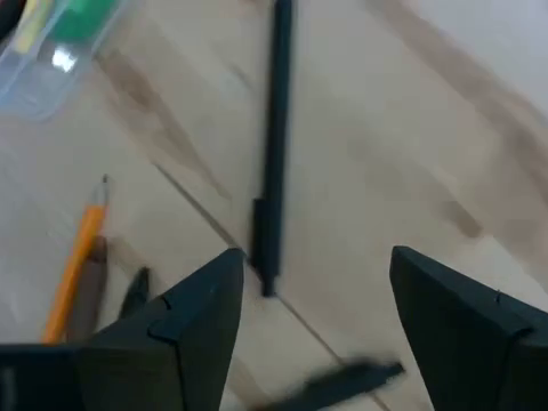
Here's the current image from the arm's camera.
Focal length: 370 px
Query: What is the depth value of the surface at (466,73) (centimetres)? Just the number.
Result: 16.1
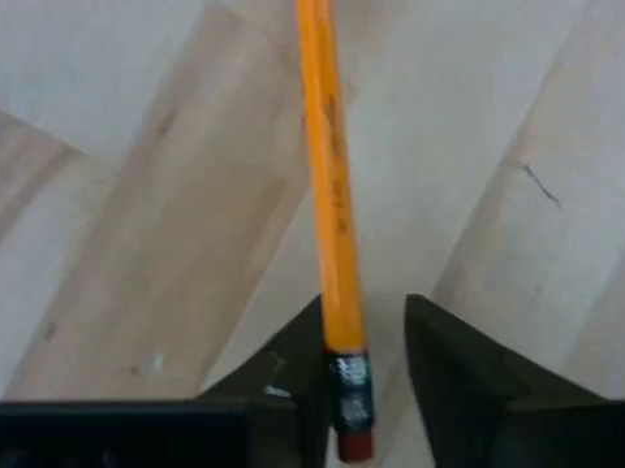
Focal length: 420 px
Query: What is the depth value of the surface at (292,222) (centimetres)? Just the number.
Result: 11.2
